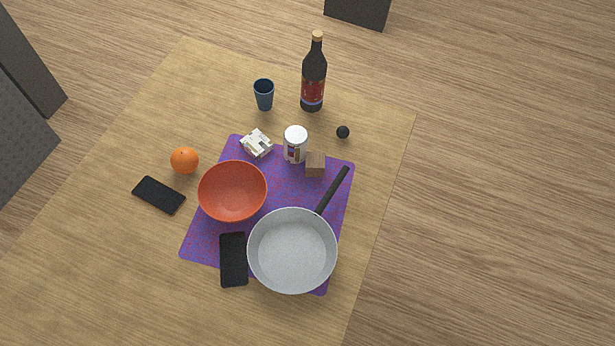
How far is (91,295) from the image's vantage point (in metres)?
1.015

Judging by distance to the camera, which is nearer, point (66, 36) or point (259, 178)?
point (259, 178)

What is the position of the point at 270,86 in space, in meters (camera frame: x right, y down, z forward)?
(-0.121, -0.278, 1.296)

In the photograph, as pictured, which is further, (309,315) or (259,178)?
(259,178)

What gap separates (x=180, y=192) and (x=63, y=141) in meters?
1.229

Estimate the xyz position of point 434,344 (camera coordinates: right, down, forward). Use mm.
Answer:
(516, 700, 1632)

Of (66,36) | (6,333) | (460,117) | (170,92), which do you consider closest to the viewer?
(6,333)

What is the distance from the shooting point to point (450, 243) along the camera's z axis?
185.5 cm

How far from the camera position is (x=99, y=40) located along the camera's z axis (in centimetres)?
237.7

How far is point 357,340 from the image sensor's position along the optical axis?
162.5 centimetres

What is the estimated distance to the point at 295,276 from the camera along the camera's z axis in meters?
1.061

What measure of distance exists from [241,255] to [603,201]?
6.253 feet

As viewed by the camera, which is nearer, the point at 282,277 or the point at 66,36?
the point at 282,277

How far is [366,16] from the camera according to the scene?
8.103 ft

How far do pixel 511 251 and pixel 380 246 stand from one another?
61.0cm

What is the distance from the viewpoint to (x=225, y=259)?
3.510ft

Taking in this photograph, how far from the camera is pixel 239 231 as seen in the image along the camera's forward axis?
1.111 m

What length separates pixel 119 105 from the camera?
7.053ft

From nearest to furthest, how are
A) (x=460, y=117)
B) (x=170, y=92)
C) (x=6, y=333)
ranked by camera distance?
(x=6, y=333), (x=170, y=92), (x=460, y=117)

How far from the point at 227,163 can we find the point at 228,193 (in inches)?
3.57

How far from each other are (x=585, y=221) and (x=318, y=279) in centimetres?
160.1

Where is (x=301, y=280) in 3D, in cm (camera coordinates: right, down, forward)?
(-1.5, 28.3, 105.6)

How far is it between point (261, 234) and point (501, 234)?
4.304ft
